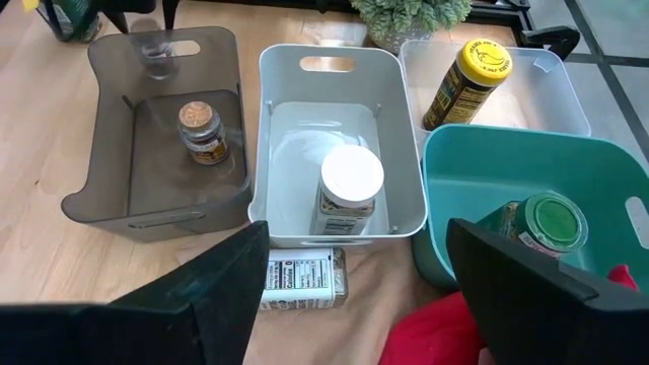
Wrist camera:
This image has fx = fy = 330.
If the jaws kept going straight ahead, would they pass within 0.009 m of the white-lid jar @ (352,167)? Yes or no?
no
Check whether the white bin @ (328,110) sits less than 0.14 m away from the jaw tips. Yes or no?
no
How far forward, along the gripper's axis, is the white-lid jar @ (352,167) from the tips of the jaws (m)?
0.129 m
